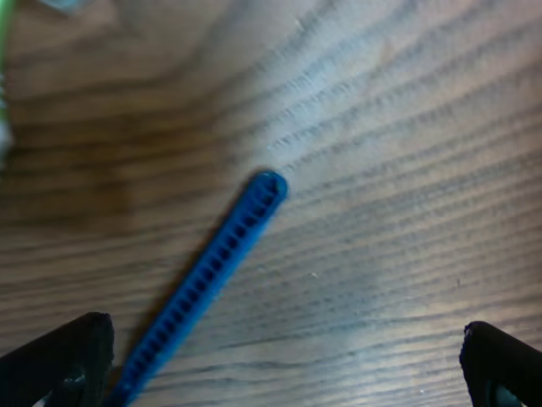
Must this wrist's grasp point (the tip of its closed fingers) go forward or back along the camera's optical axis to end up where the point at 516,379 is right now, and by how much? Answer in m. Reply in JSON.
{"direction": "back", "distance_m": 0.024}

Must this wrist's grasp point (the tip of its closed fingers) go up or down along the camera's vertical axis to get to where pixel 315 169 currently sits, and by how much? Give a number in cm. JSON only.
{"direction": "up", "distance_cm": 4.6}

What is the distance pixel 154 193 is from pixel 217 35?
0.055m

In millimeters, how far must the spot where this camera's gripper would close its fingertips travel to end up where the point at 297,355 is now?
55

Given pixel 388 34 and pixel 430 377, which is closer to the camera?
pixel 388 34

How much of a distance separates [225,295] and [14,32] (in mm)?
105

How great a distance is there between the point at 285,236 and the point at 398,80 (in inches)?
2.62

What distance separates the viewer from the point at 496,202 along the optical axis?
13.7 cm

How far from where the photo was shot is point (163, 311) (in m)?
0.132

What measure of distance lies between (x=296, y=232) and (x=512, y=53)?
0.099 metres

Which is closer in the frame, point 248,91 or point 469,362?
point 469,362

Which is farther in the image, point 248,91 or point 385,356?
point 385,356

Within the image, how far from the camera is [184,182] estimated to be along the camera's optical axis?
12.4 centimetres

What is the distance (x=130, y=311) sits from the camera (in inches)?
5.23

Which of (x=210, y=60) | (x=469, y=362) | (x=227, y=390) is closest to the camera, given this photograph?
(x=469, y=362)

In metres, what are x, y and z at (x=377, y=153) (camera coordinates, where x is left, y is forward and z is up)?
(-0.038, 0.128, 0.018)

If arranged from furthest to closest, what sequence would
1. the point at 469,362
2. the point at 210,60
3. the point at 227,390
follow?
the point at 227,390
the point at 210,60
the point at 469,362

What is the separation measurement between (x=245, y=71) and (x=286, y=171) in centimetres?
3.5

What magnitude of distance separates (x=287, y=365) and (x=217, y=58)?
0.116 meters

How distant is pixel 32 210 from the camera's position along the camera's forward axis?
122 millimetres

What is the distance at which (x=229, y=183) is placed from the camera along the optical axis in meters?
0.126

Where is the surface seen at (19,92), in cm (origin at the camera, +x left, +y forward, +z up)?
(7.6, 11.3, 3.4)

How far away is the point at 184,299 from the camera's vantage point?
0.428 ft

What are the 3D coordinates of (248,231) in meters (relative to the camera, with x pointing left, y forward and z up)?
(0.007, 0.126, -0.009)

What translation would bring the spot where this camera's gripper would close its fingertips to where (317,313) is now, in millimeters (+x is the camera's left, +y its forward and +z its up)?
(-15, 45, -8)

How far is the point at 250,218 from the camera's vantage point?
0.414ft

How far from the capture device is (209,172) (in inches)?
4.89
